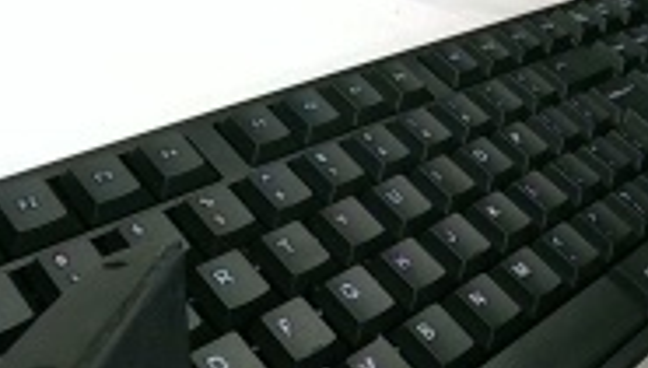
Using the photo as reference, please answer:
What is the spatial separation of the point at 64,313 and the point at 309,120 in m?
0.149

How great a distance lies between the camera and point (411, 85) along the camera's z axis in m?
0.249

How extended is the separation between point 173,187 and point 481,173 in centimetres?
9.1

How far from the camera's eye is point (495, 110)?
252mm

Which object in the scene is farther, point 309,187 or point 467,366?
point 309,187

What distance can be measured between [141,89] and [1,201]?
8.6cm

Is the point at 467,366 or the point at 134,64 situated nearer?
the point at 467,366

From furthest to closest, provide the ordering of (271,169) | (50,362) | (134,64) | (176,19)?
(176,19) → (134,64) → (271,169) → (50,362)

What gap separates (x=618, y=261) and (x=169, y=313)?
16.7 cm

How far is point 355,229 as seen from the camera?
0.648 ft

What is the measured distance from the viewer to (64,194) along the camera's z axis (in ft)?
0.620

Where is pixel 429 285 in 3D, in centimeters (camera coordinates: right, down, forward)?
(2.7, 2.6, 19.0)

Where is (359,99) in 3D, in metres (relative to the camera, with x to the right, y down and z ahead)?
(0.011, -0.026, 0.237)

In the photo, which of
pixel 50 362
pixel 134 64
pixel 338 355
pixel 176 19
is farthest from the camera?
pixel 176 19

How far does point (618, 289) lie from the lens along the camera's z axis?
0.206 meters

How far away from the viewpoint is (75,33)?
270 millimetres

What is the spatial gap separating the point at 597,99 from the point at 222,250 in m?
0.157

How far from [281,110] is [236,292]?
7.0 centimetres

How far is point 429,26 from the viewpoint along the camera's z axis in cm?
32.8

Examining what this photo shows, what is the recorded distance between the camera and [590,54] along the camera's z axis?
29.3 centimetres

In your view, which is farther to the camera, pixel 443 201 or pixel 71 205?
pixel 443 201

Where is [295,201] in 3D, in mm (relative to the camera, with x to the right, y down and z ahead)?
(-7, 5, 199)

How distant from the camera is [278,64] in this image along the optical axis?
0.928 ft
